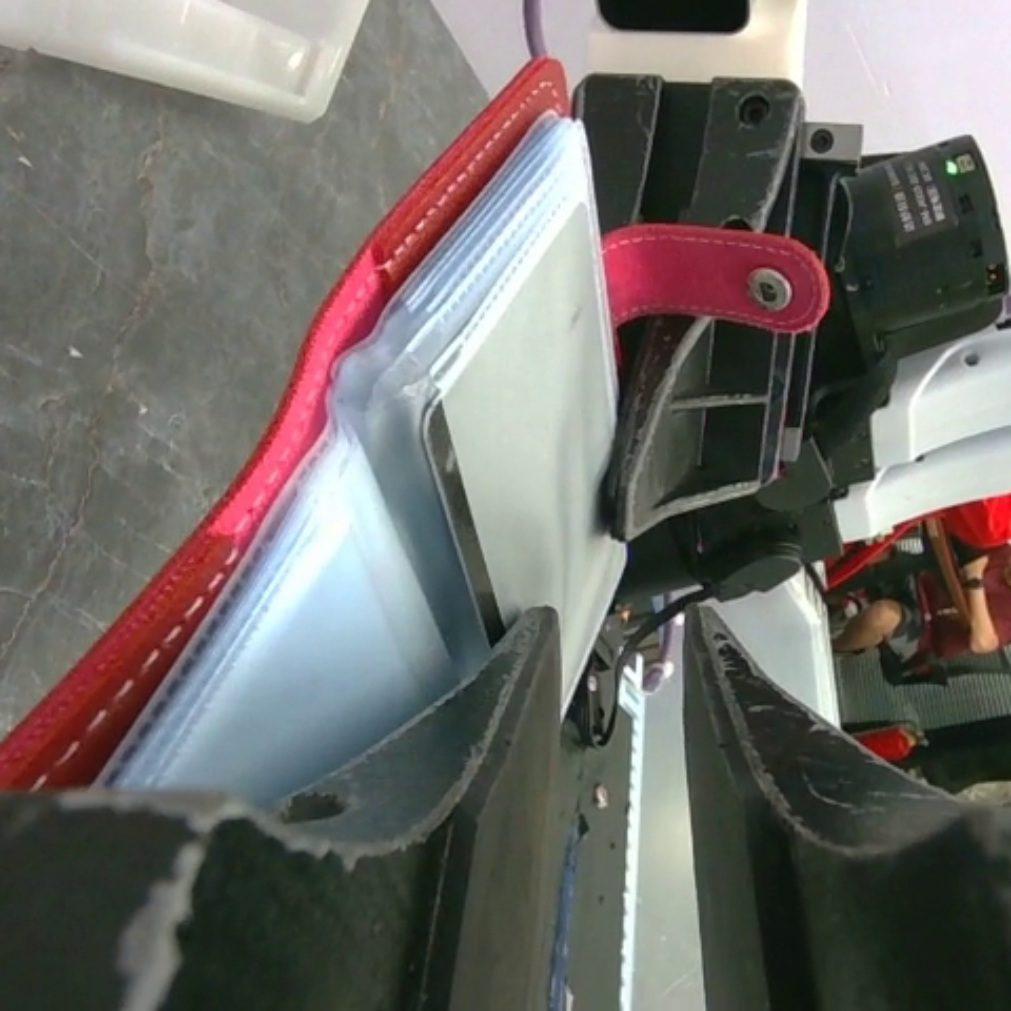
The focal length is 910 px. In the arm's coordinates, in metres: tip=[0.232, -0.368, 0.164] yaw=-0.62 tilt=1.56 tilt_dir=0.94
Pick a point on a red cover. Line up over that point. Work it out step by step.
Red cover: pixel (679, 268)
Going straight down, the gripper lands at: (34, 800)
Error right in the image: about -0.010 m, ignoring height (the point only appears right of the landing spot because of the viewpoint)
Error up in the image: about 0.069 m
Image right, in the arm's axes = (cos(yaw), sin(yaw)) = (cos(-0.62), sin(-0.62)) = (0.814, -0.581)
Image up, in the arm's axes = (-sin(yaw), cos(yaw)) = (0.581, 0.814)
Move = error right * image right + error up * image up = -0.010 * (0.814, -0.581) + 0.069 * (0.581, 0.814) = (0.032, 0.062) m
New position = tip + move = (0.232, -0.368) + (0.032, 0.062) = (0.264, -0.306) m
Length of the move = sqrt(0.032^2 + 0.062^2) = 0.070 m
Lined up to begin with (within 0.02 m)? 0.070 >= 0.02, so no
